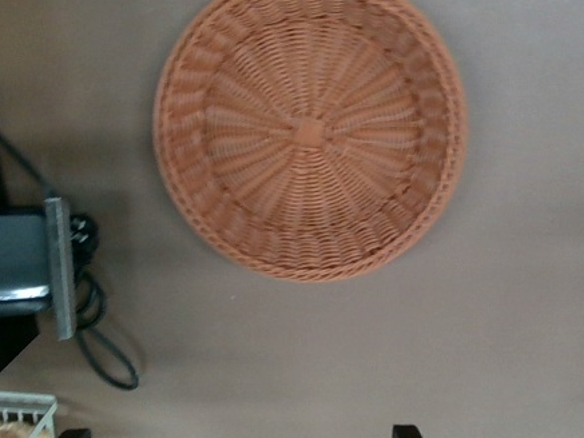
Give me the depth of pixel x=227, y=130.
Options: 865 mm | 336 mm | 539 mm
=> 539 mm
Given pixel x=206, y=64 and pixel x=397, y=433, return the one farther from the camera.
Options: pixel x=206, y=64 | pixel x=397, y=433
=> pixel x=206, y=64
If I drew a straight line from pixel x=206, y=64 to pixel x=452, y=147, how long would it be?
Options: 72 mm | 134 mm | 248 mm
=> 248 mm
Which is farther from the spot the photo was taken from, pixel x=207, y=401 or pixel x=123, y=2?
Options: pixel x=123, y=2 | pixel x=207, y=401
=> pixel x=207, y=401
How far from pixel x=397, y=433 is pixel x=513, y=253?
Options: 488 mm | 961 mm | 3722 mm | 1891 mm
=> 488 mm
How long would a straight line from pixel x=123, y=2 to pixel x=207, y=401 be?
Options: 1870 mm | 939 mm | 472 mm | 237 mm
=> 472 mm
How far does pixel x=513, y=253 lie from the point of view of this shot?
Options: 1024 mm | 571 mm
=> 571 mm
